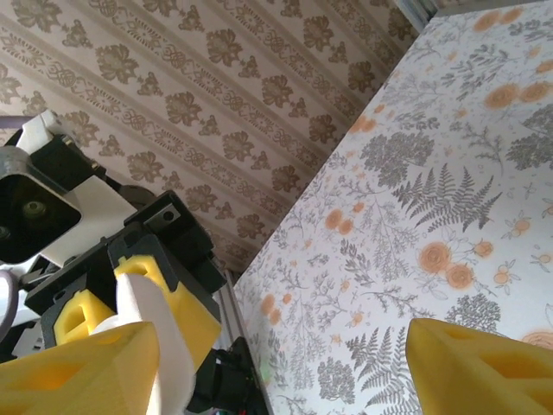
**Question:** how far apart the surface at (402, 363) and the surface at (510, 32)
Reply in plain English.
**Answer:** Somewhere around 492 mm.

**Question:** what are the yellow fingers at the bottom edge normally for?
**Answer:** Gripping and holding objects

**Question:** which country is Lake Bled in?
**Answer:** Slovenia

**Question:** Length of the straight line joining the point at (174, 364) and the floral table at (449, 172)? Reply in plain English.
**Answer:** 452 mm

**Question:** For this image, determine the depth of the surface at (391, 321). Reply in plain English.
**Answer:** 417 mm, roughly.

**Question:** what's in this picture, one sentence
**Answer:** A tilted wrist-camera view shows yellow gripper fingers in front of a white surface with a fern and flower print, with black, white and yellow robot parts on the left and patterned wallpaper behind.

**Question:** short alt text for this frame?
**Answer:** Robot gripper near a floral-print surface

